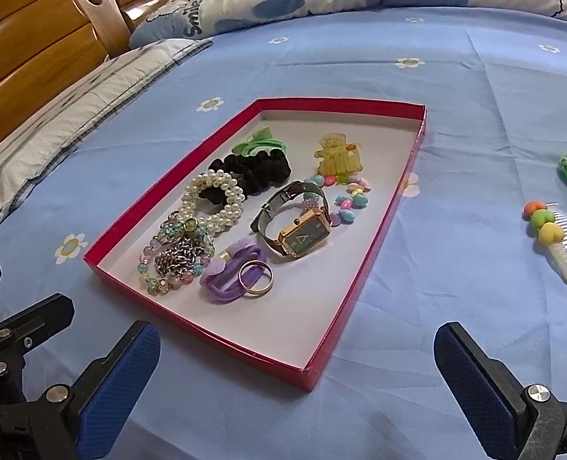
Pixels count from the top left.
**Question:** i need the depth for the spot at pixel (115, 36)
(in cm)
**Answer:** 92.7

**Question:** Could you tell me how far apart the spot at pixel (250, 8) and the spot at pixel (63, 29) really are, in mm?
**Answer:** 624

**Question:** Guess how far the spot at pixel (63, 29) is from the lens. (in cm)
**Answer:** 74.8

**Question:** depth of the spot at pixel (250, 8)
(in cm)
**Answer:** 78.7

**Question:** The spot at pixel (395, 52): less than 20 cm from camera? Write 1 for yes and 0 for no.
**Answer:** 0

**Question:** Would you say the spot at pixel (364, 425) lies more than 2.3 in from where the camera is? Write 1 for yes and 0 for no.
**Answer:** 1

